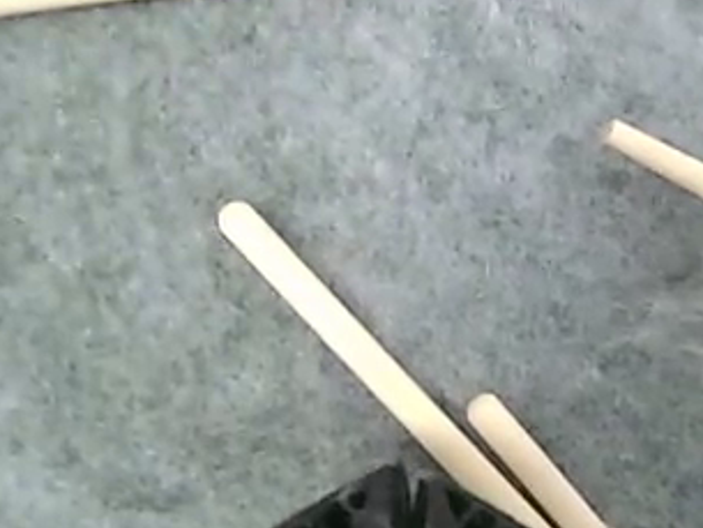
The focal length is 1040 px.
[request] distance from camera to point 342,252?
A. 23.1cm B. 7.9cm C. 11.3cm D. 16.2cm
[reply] D. 16.2cm
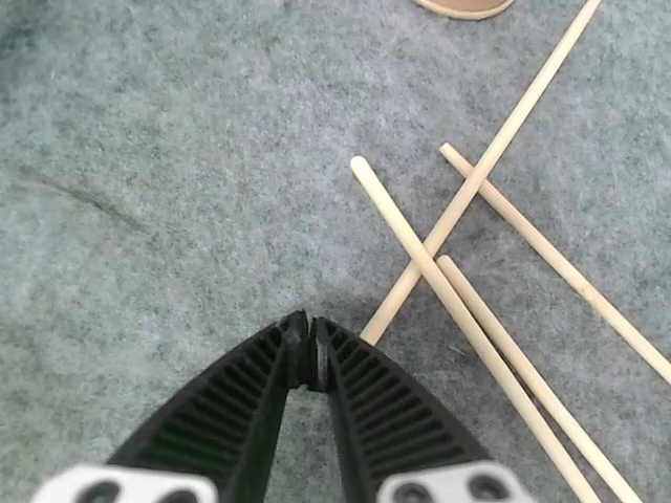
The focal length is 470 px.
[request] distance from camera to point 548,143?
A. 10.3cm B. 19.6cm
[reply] B. 19.6cm
